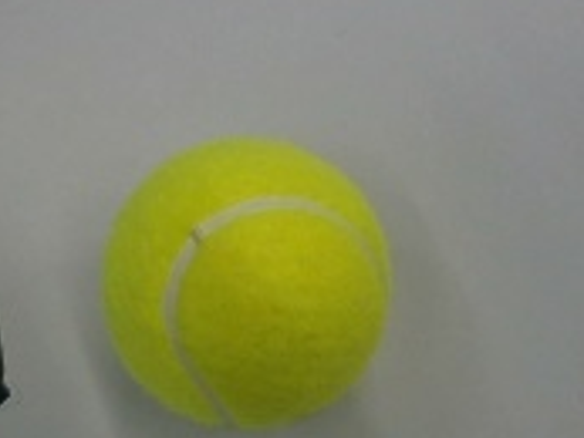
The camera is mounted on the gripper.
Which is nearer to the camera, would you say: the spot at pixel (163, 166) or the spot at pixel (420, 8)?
The spot at pixel (163, 166)
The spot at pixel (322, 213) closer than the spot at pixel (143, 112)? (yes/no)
Yes
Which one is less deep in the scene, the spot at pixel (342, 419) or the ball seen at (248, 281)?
The ball seen at (248, 281)
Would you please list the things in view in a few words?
A tennis ball, a plain grey surface, and a small dark object at the left edge
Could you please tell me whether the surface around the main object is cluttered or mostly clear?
The surface is mostly clear.
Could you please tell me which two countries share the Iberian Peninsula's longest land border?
Spain and Portugal
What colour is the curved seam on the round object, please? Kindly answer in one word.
White
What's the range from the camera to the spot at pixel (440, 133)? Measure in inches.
Around 9.1 in
